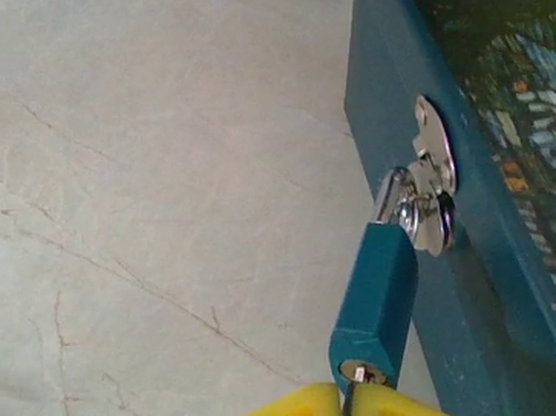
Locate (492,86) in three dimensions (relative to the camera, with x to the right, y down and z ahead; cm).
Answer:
(4.2, -2.4, 11.4)

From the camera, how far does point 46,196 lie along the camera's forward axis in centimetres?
19.4

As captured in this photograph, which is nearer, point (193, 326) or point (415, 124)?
point (415, 124)

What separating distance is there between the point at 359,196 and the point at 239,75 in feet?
0.228

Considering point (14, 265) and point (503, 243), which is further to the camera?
point (14, 265)

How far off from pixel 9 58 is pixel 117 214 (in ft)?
0.289

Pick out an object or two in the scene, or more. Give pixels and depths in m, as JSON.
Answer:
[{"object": "silver hasp", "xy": [429, 184], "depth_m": 0.123}, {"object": "key", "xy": [348, 404], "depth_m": 0.083}, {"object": "padlock", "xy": [374, 289], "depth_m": 0.099}]

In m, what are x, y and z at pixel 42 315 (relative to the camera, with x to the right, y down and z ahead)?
(-0.063, 0.029, 0.170)

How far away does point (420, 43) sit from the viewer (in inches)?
4.88

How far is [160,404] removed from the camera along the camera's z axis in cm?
15.5

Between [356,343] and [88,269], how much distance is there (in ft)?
0.348

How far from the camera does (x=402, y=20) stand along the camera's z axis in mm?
131

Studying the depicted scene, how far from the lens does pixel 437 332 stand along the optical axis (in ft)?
0.472

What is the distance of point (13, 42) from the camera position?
0.782 ft

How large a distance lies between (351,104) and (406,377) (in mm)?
90

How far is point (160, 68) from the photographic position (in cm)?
22.8

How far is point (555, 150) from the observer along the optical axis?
0.105 m

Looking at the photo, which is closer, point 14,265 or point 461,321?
point 461,321
